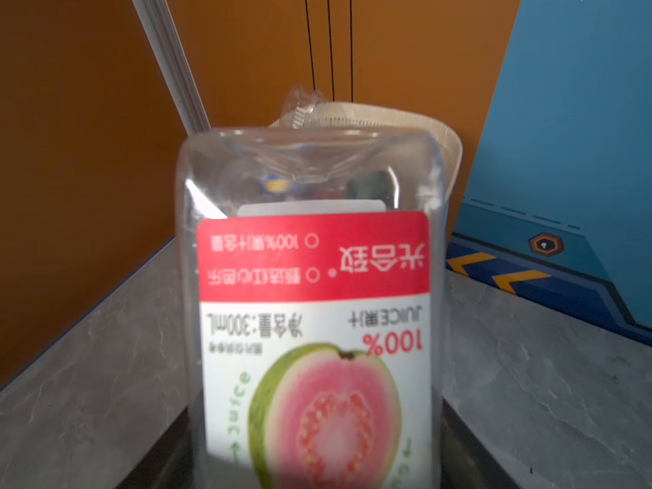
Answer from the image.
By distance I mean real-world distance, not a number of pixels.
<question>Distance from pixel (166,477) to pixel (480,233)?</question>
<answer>55.5 cm.</answer>
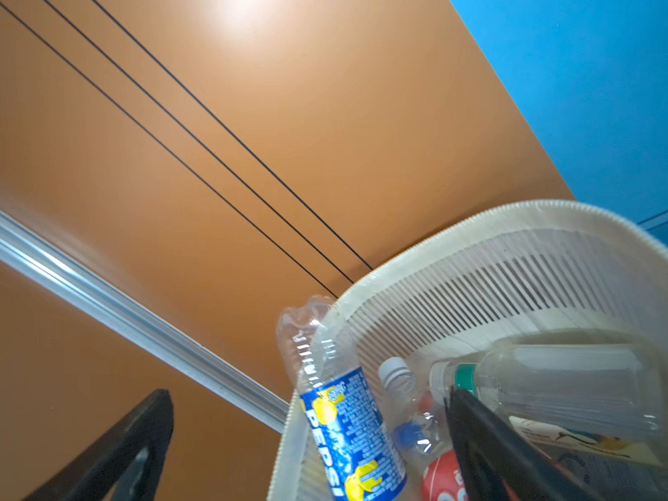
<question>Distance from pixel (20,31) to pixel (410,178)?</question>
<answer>41.9 cm.</answer>
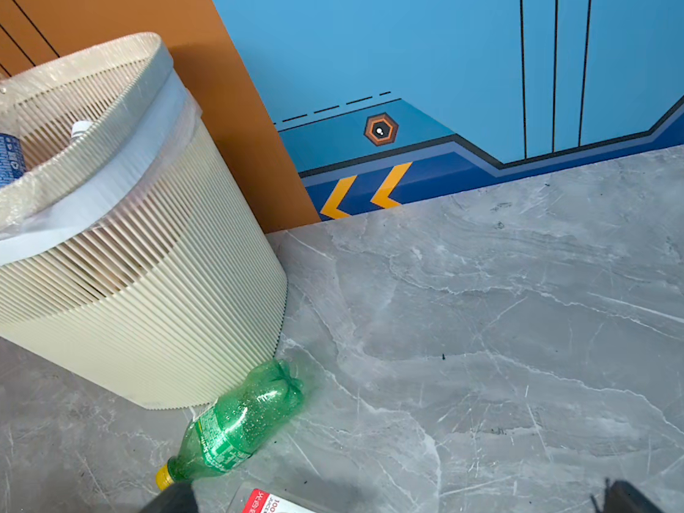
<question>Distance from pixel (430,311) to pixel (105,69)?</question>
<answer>41.8 cm.</answer>
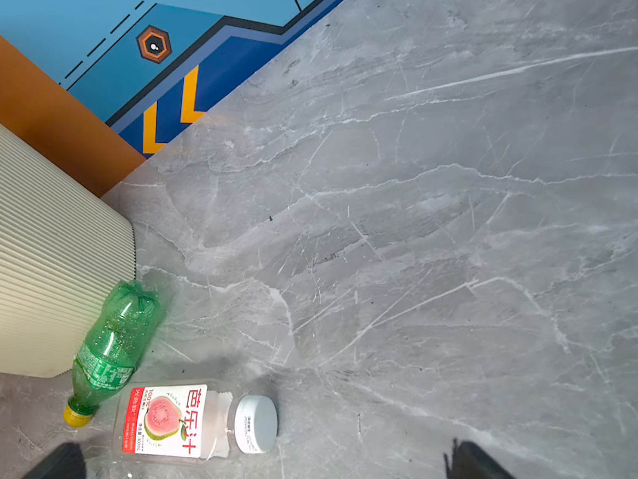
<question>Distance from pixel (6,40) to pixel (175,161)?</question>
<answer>24.2 cm.</answer>
